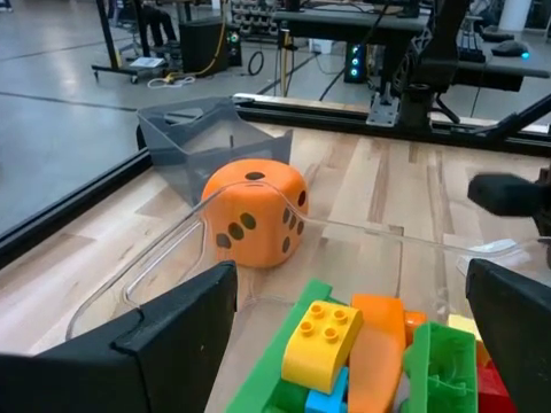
### Measuring each object's horizontal distance from the right edge of the image, which is closer, the orange dice @ <255, 213> or the bricks?
A) the bricks B) the orange dice
A

### If a robot told to pick up whichever of the bricks or the orange dice @ <255, 213> is on the right grabbed the wrong one, which did it grab?
A) the bricks B) the orange dice
B

